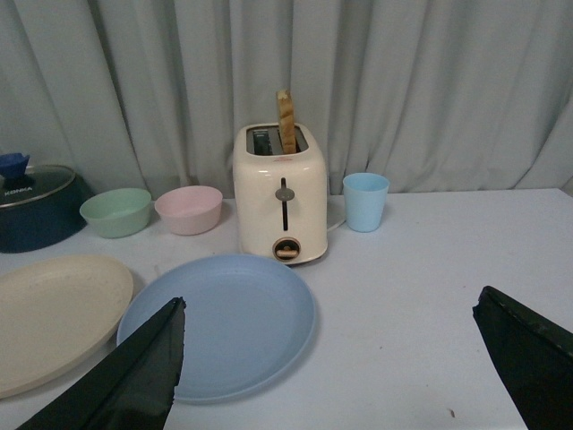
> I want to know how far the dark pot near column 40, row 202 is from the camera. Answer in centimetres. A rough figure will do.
57 cm
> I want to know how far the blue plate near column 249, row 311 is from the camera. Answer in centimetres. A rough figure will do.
46 cm
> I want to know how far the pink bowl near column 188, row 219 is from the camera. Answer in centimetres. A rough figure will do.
60 cm
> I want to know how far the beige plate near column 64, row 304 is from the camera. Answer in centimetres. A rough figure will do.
47 cm
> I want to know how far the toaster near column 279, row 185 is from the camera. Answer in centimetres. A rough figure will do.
47 cm
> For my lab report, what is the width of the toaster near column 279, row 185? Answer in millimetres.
126 mm
